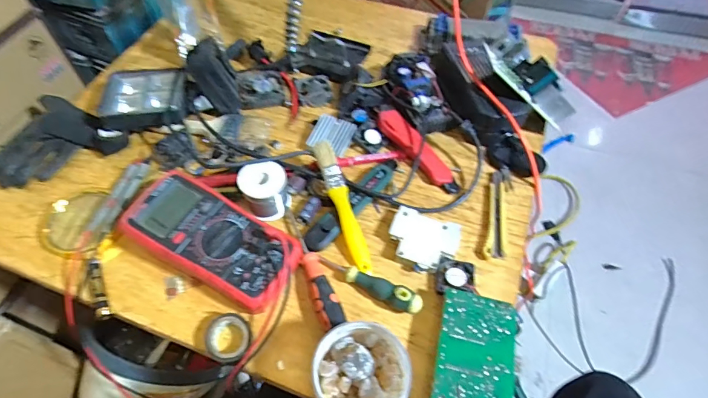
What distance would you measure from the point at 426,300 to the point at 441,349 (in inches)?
2.46

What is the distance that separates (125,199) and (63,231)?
0.264 feet

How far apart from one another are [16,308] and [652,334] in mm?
1336

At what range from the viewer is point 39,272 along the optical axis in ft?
1.435

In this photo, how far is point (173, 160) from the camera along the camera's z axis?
1.715 feet

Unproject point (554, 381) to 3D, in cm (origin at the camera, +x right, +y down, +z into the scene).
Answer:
(44.5, 40.6, 90.5)

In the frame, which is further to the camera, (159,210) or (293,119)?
(293,119)

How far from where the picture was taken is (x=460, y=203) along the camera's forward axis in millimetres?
502

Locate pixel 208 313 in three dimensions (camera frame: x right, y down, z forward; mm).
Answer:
(-154, 121, 423)

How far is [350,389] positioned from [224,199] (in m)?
0.238

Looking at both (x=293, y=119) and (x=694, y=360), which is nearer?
(x=293, y=119)

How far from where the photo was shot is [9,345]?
0.551 meters

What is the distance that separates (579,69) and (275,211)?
137.5 cm

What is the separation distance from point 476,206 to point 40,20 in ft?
2.271

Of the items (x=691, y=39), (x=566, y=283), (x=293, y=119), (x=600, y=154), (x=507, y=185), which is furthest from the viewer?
(x=691, y=39)

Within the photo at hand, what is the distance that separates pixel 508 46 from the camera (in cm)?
53.8

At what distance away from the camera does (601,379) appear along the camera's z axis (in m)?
0.606

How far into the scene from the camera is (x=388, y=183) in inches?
20.35

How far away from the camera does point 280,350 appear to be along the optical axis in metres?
0.402

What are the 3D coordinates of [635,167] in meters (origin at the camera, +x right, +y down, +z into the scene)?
(0.881, -0.098, 1.295)

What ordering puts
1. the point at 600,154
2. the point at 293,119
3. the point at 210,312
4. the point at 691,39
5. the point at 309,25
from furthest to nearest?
the point at 691,39, the point at 600,154, the point at 309,25, the point at 293,119, the point at 210,312

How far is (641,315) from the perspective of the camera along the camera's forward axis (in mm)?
997

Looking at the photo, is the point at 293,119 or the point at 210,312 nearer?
the point at 210,312
